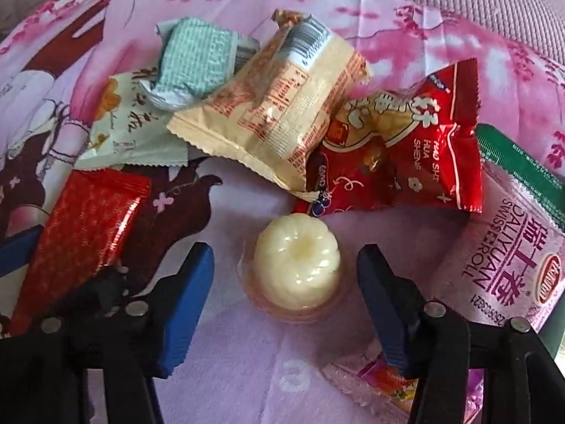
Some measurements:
How far does the jelly cup lie from the point of view of this shot in inches?
3.8 inches
Hey, how wide's the jelly cup in inches?
1.3 inches
Find the real distance, not the image one, between the pink roll packet @ (x=508, y=255) and the jelly cup @ (x=300, y=266). Use inches.
2.9 inches
